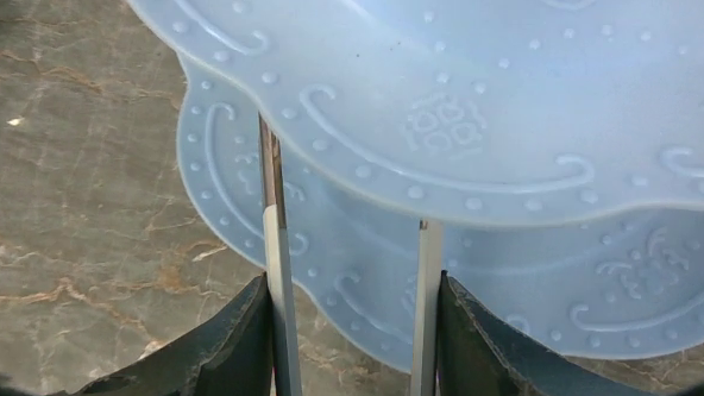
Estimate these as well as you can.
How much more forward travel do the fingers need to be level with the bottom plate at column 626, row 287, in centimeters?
2.1
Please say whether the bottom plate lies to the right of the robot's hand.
Yes
